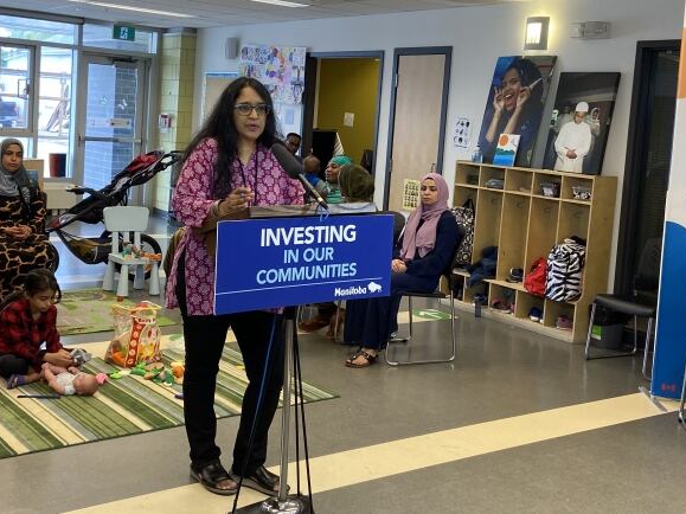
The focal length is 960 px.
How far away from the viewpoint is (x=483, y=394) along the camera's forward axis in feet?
17.7

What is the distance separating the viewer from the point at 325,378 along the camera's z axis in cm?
549

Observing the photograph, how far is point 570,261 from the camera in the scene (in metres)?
6.93

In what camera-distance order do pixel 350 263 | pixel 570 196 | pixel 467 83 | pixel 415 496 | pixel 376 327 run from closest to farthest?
pixel 350 263 → pixel 415 496 → pixel 376 327 → pixel 570 196 → pixel 467 83

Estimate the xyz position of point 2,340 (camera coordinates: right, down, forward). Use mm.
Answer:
(-1738, 427, 4998)

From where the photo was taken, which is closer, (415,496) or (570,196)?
(415,496)

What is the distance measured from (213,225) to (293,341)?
1.53 feet

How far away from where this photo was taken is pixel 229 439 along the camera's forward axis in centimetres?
435

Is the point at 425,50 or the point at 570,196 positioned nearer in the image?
the point at 570,196

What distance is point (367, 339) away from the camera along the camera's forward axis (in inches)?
231

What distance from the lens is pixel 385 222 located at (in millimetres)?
3105

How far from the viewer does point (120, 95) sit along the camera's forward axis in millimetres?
13090

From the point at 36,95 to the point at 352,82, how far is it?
4088 mm

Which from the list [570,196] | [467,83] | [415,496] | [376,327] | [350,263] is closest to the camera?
[350,263]

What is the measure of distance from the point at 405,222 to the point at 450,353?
107cm

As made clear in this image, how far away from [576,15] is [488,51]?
3.25 feet

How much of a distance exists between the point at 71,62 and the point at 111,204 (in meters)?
5.50

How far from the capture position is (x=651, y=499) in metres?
3.94

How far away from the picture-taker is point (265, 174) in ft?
11.4

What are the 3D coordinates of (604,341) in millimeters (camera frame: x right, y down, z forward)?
(1857, 601, 6779)

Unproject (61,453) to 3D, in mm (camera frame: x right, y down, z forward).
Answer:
(-1171, 815, 4051)

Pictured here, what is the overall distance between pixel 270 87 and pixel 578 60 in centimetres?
482
